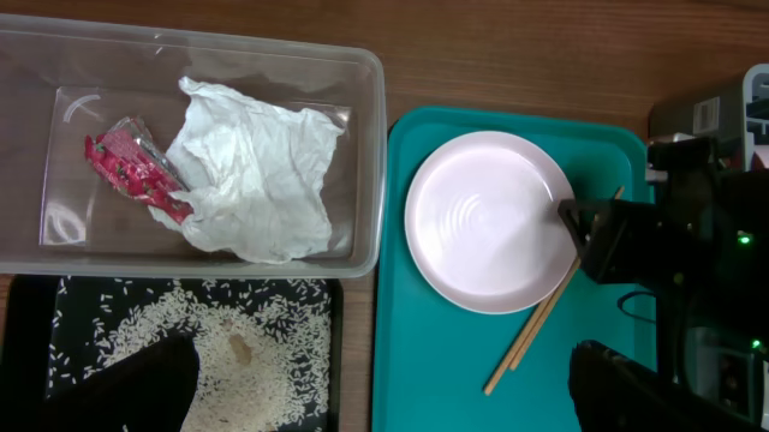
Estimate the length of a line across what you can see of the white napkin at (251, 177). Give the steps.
True size ≈ 14.6 cm
Opposite edges: (167, 157), (318, 193)
Size in the image = √((318 - 167)² + (193 - 157)²) = 155 px
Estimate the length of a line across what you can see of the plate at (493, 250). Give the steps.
True size ≈ 18.8 cm
Opposite edges: (485, 131), (493, 313)
Size in the image = √((493 - 485)² + (313 - 131)²) = 182 px
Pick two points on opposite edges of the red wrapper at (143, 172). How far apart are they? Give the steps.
True size ≈ 4.8 cm
Opposite edges: (118, 190), (164, 158)
Size in the image = √((164 - 118)² + (190 - 158)²) = 56 px
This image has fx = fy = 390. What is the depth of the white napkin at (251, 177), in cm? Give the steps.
Distance from the camera = focal length × true size / size in the image = 390 × 14.6 / 155 = 36.7 cm
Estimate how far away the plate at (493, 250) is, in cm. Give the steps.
Distance from the camera = focal length × true size / size in the image = 390 × 18.8 / 182 = 40.3 cm
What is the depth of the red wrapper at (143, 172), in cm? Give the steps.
Distance from the camera = focal length × true size / size in the image = 390 × 4.8 / 56 = 33.4 cm
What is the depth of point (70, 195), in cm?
36.4
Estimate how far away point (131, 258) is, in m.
0.361
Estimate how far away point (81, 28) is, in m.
0.293
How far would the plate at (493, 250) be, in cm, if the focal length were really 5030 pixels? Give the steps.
Distance from the camera = focal length × true size / size in the image = 5030 × 18.8 / 182 = 519.6 cm
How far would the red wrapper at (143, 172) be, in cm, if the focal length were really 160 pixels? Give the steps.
Distance from the camera = focal length × true size / size in the image = 160 × 4.8 / 56 = 13.7 cm
